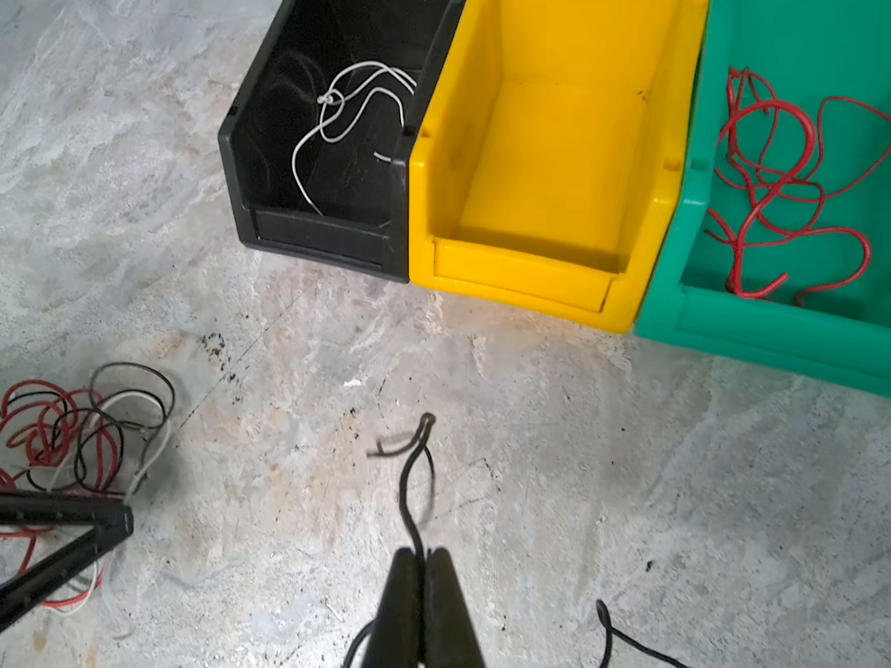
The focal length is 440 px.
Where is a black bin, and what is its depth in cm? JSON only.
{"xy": [365, 4], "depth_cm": 29.8}
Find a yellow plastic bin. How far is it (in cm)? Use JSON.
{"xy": [551, 146], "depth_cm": 28.8}
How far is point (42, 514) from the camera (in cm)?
20.5
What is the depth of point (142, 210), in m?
0.358
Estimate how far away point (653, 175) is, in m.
0.195
